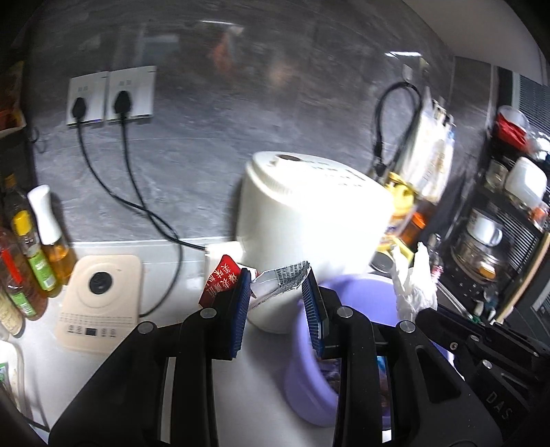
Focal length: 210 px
What's the extra depth of pixel (x=321, y=152) beyond pixel (x=112, y=285)?
[1] 5.3 in
[2] 2.6 in
-> 1
So how far away from us is pixel (x=245, y=95) in this picture?
[1] 12.5 in
[2] 114.1 in
[3] 54.6 in
[4] 26.1 in
-> 1
I want to know how far pixel (x=321, y=152) is from pixel (x=246, y=282).
[1] 3.7 in
[2] 5.9 in
[3] 9.5 in
[4] 15.3 in
-> 4
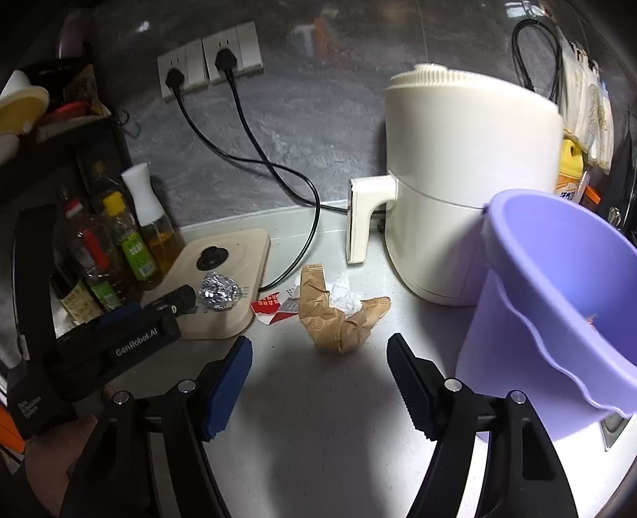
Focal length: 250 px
What's the extra depth of pixel (x=336, y=250) beyond pixel (x=311, y=462)?
[1] 9.0 in
[2] 5.1 in
-> 1
So how far away from us is pixel (x=417, y=181) in this picture?
[1] 8.3 in
[2] 4.6 in
-> 1
I want to know how far pixel (x=189, y=201) is from pixel (x=336, y=250).
[1] 18.0 in
[2] 11.4 in
-> 2
